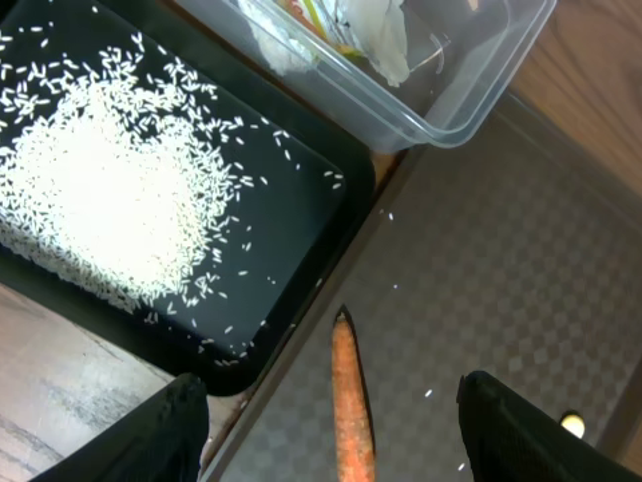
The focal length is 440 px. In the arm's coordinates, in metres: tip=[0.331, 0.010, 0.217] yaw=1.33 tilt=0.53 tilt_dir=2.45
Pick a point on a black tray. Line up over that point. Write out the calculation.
Black tray: pixel (301, 214)
Spot straight below the gripper: (251, 292)
Error right in the image ≈ 0.036 m
Error up in the image ≈ 0.056 m
Image right, in the arm's axes = (cos(yaw), sin(yaw)) = (cos(1.33), sin(1.33)) = (0.238, 0.971)
Image up, in the arm's axes = (-sin(yaw), cos(yaw)) = (-0.971, 0.238)
Move = error right × image right + error up × image up = 0.036 × (0.238, 0.971) + 0.056 × (-0.971, 0.238) = (-0.046, 0.048) m
New position = tip + move = (0.331, 0.010) + (-0.046, 0.048) = (0.285, 0.058) m
Length of the move = √((-0.046)² + 0.048²) = 0.066 m
Lined up before the move (within 0.02 m)? 0.066 ≥ 0.02, so no
